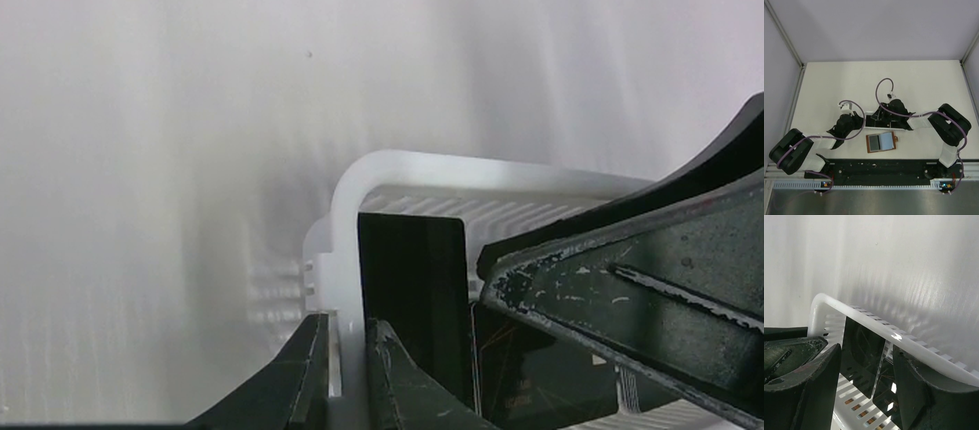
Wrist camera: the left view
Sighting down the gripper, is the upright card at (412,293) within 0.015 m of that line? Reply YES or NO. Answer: NO
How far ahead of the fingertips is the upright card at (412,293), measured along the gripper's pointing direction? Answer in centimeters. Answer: 3.1 cm or so.
